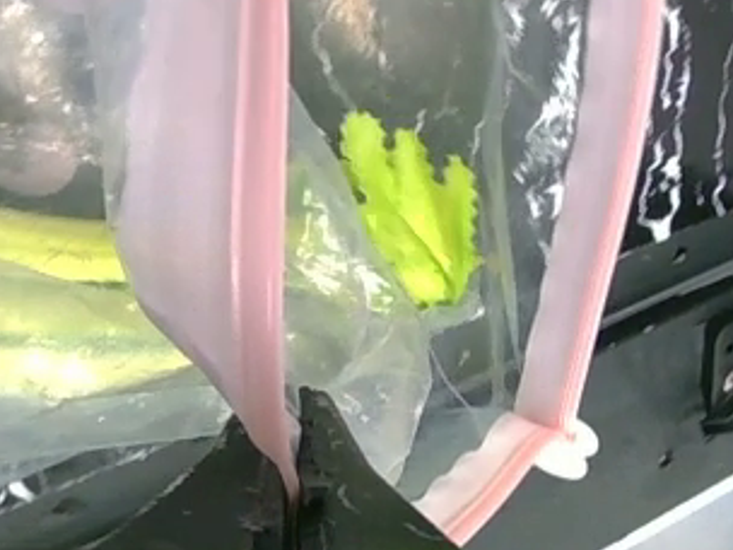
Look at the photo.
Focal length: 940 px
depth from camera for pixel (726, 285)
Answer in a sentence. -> From the lens, pixel (726, 285) is about 18.8 inches away.
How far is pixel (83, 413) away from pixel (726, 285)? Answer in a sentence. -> The 3D distance between pixel (83, 413) and pixel (726, 285) comes to 12.7 inches.
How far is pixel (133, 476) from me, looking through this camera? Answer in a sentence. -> From the lens, pixel (133, 476) is about 13.5 inches away.
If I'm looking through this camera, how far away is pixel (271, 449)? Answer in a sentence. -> Pixel (271, 449) sits 4.5 inches from the camera.
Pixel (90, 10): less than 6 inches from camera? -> No
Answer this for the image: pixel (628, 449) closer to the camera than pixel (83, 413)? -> No
